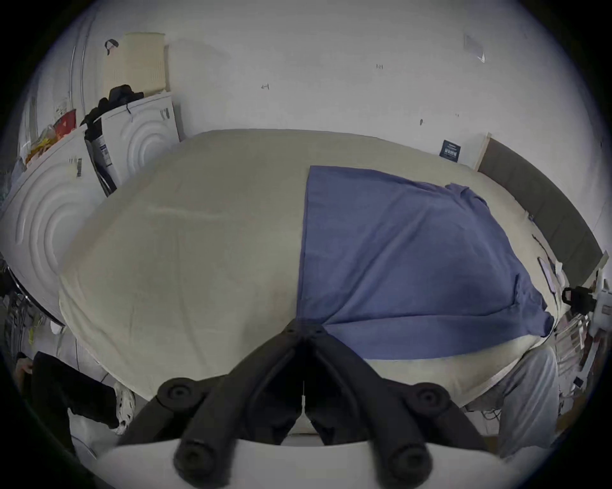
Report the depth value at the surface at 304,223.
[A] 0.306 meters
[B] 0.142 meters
[A] 0.306 meters

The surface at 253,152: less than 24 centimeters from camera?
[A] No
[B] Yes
[A] No

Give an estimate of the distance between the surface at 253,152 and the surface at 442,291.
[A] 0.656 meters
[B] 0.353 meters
[A] 0.656 meters

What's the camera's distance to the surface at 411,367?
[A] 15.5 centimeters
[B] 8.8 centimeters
[A] 15.5 centimeters

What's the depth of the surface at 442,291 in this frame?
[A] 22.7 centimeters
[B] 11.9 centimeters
[A] 22.7 centimeters

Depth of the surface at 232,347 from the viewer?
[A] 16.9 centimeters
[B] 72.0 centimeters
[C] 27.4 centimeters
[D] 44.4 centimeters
[A] 16.9 centimeters

